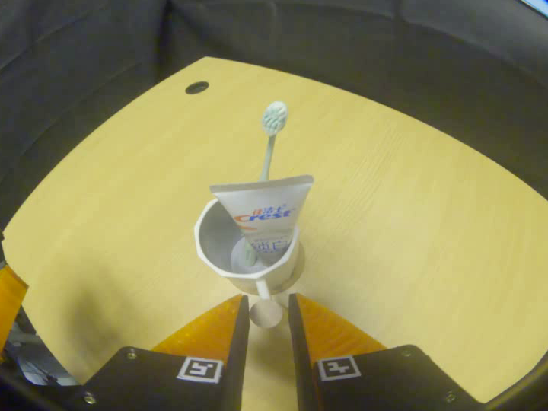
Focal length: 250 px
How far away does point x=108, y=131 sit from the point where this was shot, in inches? 18.7
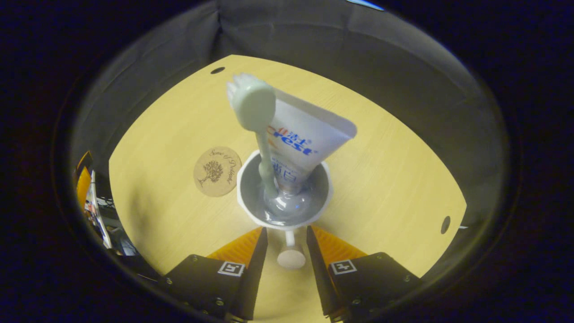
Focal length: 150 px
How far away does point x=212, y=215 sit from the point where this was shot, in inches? 8.0
